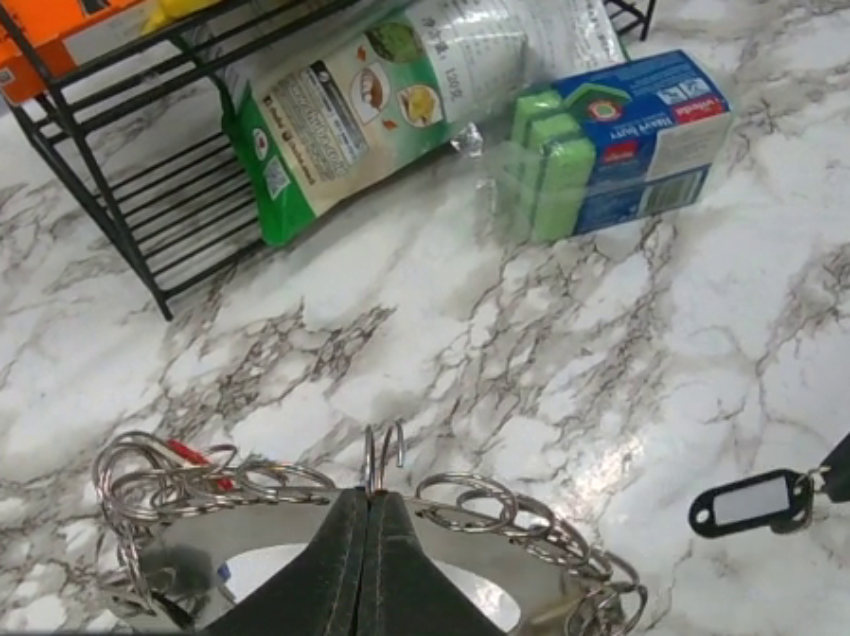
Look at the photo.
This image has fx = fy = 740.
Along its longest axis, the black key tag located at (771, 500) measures 4.8 centimetres.
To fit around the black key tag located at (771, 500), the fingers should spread 2.1 centimetres.
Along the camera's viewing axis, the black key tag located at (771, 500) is 28.6 centimetres out.
